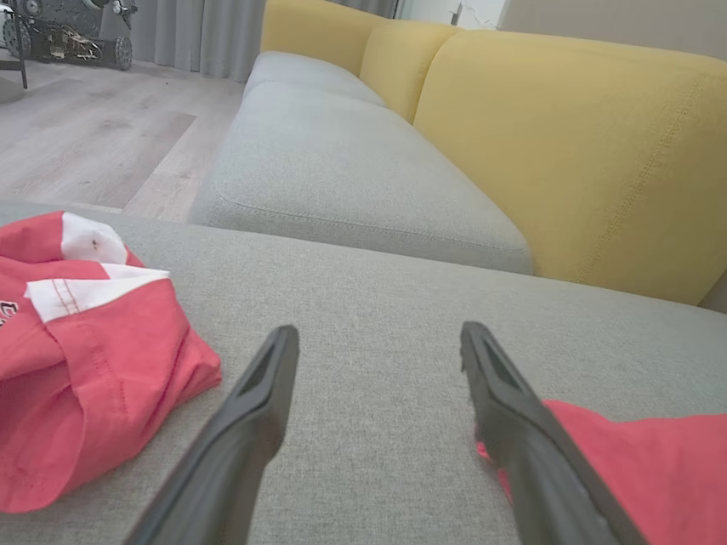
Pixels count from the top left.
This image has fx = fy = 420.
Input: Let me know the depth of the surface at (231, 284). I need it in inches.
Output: 13 in.
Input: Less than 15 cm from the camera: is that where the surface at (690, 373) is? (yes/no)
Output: No.
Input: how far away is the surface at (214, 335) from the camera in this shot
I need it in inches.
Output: 11 in.
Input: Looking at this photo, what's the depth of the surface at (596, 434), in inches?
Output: 9 in.
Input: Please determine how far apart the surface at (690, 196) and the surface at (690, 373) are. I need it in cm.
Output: 37 cm.
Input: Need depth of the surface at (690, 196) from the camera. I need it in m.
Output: 0.61 m.
